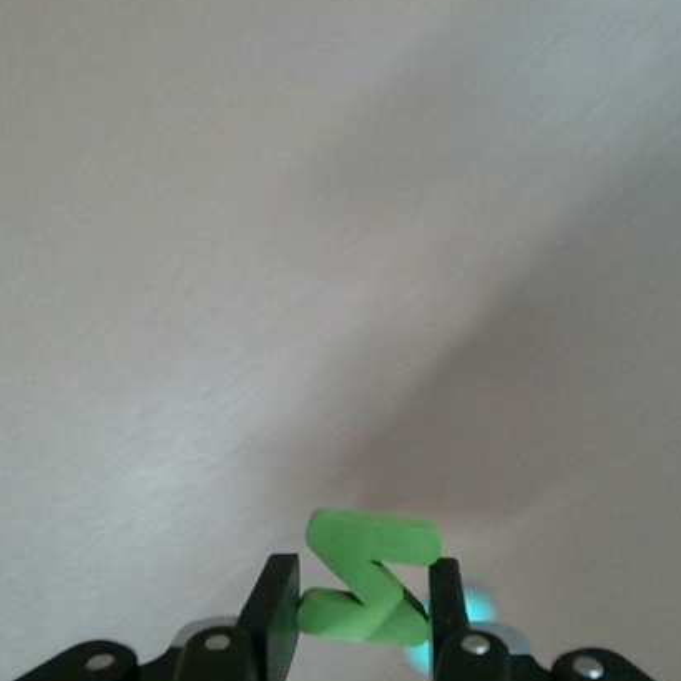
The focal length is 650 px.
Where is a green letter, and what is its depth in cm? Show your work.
Location: (367, 578)
Edge pixels: (361, 641), (377, 513)
Size in the image = sqrt((377 - 361)^2 + (641 - 513)^2) = 129 px
True size: about 3.1 cm
Distance from the camera = focal length * true size / size in the image = 650 * 3.1 / 129 = 15.6 cm
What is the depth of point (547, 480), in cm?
19.2
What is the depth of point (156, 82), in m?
0.181
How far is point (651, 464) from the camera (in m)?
0.192
